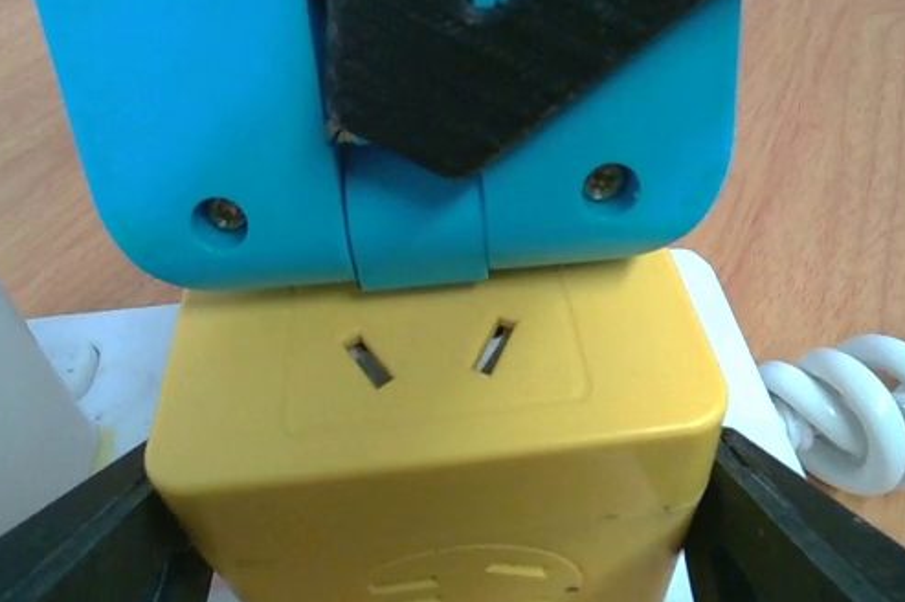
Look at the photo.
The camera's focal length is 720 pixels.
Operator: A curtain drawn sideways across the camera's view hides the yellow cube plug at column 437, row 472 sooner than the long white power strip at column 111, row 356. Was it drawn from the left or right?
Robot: Right
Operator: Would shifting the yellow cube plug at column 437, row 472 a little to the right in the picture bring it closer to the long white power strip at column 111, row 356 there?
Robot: No
